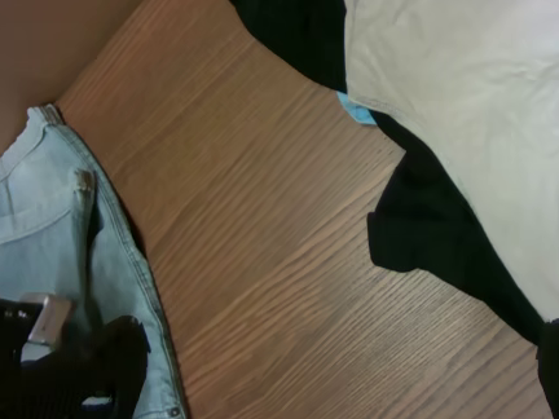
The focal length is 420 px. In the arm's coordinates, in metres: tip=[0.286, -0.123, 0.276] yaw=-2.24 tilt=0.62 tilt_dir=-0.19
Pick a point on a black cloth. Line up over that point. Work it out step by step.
Black cloth: at (427, 236)
Spot straight below the gripper: (445, 265)
Offset right in the image ≈ -0.013 m
Offset up in the image ≈ 0.024 m
Image right, in the arm's axes = (cos(yaw), sin(yaw)) = (cos(-2.24), sin(-2.24)) = (-0.620, -0.784)
Image up, in the arm's axes = (-sin(yaw), cos(yaw)) = (0.784, -0.620)
Move = offset right · image right + offset up · image up = -0.013 · (-0.620, -0.784) + 0.024 · (0.784, -0.620) = (0.027, -0.005) m
Goal = tip + move = (0.286, -0.123) + (0.027, -0.005) = (0.313, -0.128) m
Length of the move = √(0.027² + (-0.005)²) = 0.027 m
Already lined up (within 0.02 m)? 0.027 ≥ 0.02, so no
